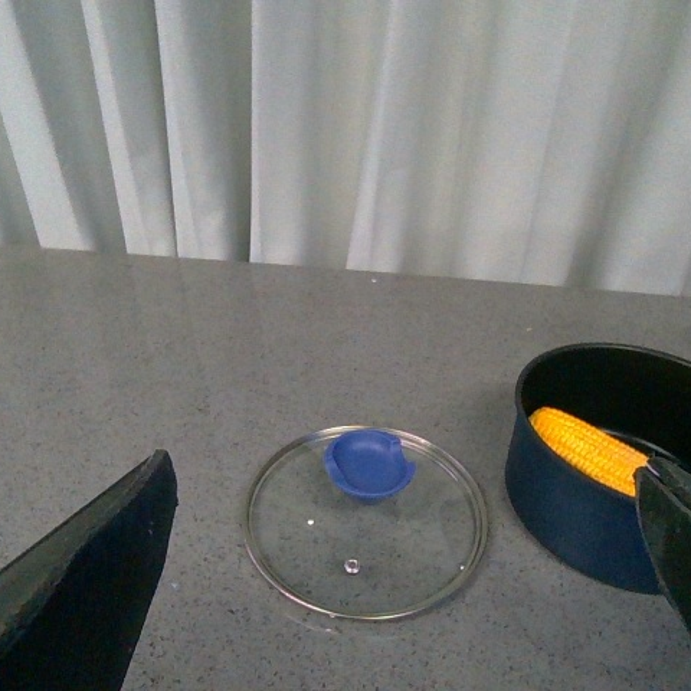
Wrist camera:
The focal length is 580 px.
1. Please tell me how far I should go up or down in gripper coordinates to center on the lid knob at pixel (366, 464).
The gripper should go 181mm down.
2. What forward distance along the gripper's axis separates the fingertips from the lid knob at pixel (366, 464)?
About 212mm, forward only.
